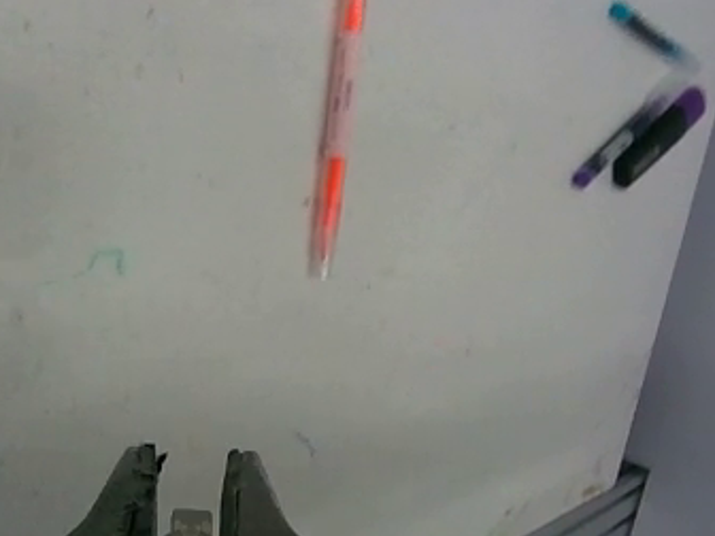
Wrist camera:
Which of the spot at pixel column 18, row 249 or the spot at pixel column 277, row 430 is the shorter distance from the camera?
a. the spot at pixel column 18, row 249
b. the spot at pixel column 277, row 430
a.
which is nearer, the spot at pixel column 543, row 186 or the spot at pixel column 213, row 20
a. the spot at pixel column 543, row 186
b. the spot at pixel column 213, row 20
b.
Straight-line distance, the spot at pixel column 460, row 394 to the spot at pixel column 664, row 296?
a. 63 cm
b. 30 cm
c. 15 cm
b.
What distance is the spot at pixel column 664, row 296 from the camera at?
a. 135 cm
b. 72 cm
b.
